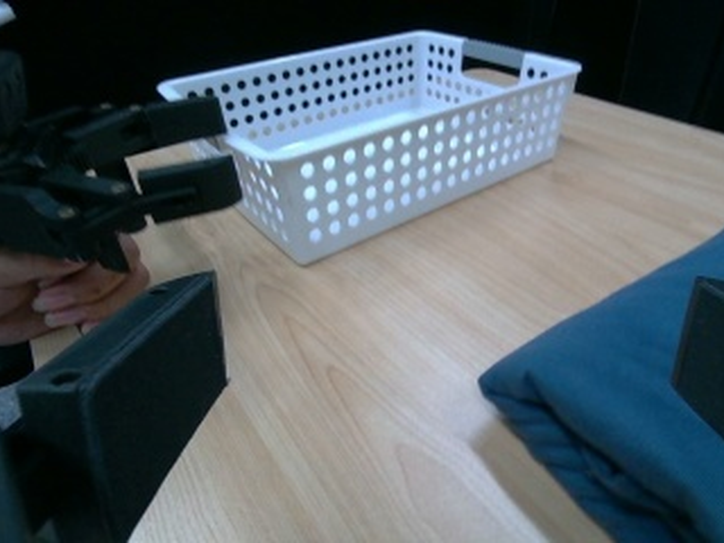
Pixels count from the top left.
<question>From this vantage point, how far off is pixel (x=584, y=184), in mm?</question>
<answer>Estimated at 403 millimetres.</answer>
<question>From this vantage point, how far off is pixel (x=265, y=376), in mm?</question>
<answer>Estimated at 258 millimetres.</answer>
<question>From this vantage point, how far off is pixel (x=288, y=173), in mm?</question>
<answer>Estimated at 287 millimetres.</answer>
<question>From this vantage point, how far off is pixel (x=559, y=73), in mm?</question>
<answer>Estimated at 408 millimetres.</answer>
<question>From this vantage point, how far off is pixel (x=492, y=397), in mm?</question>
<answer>Estimated at 210 millimetres.</answer>
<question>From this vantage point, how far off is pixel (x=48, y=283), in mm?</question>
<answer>Estimated at 257 millimetres.</answer>
